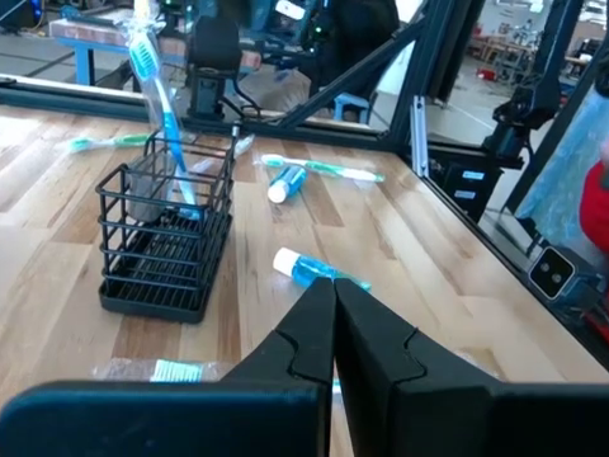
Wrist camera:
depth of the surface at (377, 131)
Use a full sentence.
Seen from the camera, the surface at (377, 131) lies at a depth of 88.2 cm.
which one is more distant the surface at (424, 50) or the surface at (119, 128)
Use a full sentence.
When the surface at (424, 50) and the surface at (119, 128) are compared by camera distance, the farther is the surface at (424, 50).
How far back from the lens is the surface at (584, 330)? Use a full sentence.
The depth of the surface at (584, 330) is 42.5 cm.
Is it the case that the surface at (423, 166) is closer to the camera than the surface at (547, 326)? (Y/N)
N
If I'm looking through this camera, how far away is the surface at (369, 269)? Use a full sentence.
The depth of the surface at (369, 269) is 44.8 cm.
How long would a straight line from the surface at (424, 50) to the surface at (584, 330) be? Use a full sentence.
The surface at (584, 330) lies at a distance from the surface at (424, 50) of about 58.8 cm.
